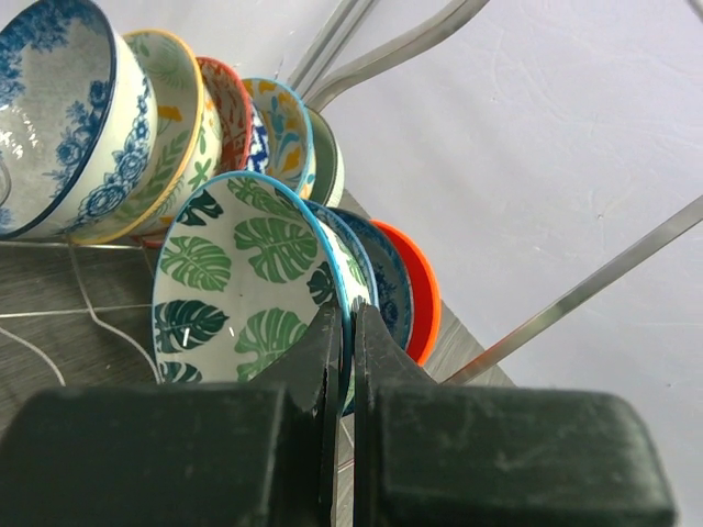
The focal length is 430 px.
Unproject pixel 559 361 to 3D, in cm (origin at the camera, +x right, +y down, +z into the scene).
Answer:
(28.9, 13.4, 59.4)

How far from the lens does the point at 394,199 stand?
0.653 metres

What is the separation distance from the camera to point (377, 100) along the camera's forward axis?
631 millimetres

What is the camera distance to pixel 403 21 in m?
0.588

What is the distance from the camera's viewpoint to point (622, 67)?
0.492m

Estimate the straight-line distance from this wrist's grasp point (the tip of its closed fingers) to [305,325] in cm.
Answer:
3.7

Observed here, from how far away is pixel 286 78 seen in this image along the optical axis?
64.6 cm

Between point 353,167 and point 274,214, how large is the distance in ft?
1.697

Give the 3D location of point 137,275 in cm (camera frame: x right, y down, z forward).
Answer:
(-14.5, 0.7, 28.9)

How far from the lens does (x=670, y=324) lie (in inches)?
20.72

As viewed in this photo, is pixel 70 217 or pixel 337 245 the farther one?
pixel 70 217

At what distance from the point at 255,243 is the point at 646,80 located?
52.2 cm

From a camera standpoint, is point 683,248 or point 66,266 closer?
point 66,266

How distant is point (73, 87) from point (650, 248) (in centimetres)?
32.4

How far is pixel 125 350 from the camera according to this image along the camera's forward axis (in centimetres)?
25.0

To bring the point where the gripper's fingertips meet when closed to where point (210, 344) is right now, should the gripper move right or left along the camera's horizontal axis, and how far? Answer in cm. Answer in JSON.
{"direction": "left", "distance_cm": 6.1}

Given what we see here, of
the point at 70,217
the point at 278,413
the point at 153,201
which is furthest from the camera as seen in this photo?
the point at 153,201

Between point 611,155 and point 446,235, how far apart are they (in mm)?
228

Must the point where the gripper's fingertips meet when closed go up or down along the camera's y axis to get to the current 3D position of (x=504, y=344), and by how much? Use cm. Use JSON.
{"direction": "down", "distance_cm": 3.2}

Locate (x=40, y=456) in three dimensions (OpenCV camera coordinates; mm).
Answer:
(-22, 14, 30)

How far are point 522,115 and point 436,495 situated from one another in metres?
0.601

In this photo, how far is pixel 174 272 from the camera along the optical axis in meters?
0.188

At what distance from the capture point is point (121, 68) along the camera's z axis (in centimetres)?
17.4

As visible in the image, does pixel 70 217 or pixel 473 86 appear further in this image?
pixel 473 86

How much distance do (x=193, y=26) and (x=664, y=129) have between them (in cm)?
53.9

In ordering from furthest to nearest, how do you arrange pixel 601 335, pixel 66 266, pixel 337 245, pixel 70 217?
pixel 601 335 > pixel 66 266 > pixel 70 217 > pixel 337 245

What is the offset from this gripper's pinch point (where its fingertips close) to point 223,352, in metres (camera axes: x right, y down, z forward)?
(-0.055, 0.022, 0.043)
